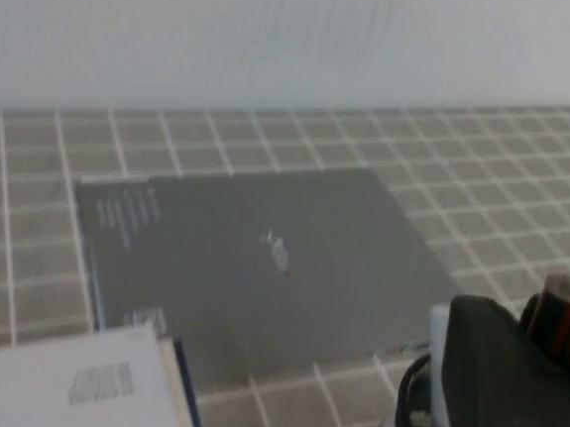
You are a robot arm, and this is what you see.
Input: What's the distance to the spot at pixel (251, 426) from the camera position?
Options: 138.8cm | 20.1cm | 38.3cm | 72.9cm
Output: 38.3cm
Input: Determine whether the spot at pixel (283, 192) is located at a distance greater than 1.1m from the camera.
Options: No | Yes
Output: No
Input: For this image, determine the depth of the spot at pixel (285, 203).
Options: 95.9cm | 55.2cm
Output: 55.2cm
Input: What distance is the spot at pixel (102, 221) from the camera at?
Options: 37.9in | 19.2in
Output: 19.2in
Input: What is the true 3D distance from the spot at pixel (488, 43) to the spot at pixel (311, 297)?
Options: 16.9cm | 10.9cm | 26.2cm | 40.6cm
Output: 40.6cm
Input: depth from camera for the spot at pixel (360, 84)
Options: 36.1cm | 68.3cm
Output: 68.3cm
